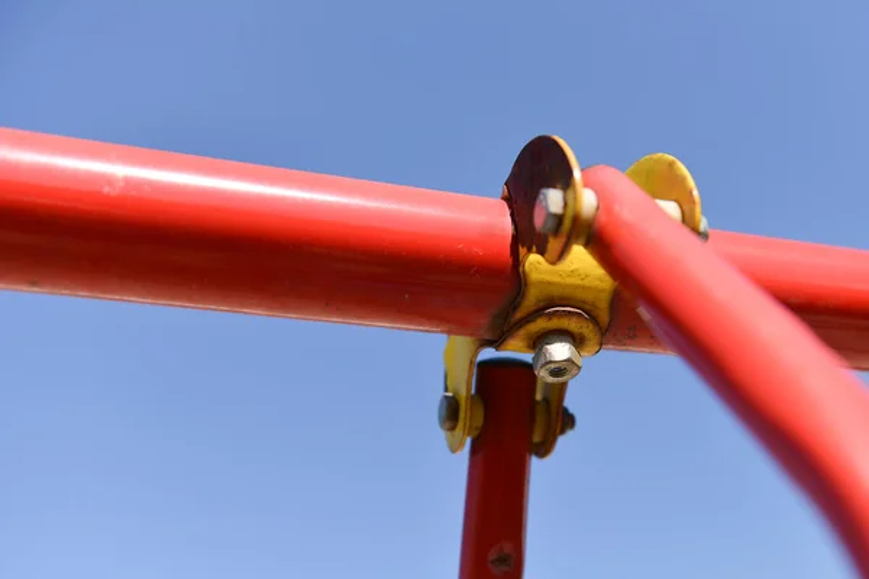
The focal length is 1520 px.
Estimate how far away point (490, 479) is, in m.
0.628
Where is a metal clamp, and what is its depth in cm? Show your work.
Position in the image: (555, 284)
Edges: (456, 452), (645, 157)
Size in the image = √((645 − 456)² + (452 − 157)²) = 350 px
Actual size ≈ 12.7 cm
Distance from the camera = focal length × actual size / size in the image = 1520 × 12.7 / 350 = 55.2 cm
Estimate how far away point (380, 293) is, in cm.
53.8
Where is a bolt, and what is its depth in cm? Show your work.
Position in the image: (556, 358)
Edges: (556, 332), (556, 382)
Size in the image = 382 − 332 = 50 px
Actual size ≈ 1.8 cm
Distance from the camera = focal length × actual size / size in the image = 1520 × 1.8 / 50 = 54.7 cm
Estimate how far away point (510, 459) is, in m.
0.630
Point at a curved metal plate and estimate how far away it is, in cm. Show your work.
Position in the image: (529, 184)
Edges: (542, 136), (549, 262)
Size in the image = √((549 − 542)² + (262 − 136)²) = 126 px
Actual size ≈ 4.3 cm
Distance from the camera = focal length × actual size / size in the image = 1520 × 4.3 / 126 = 51.9 cm
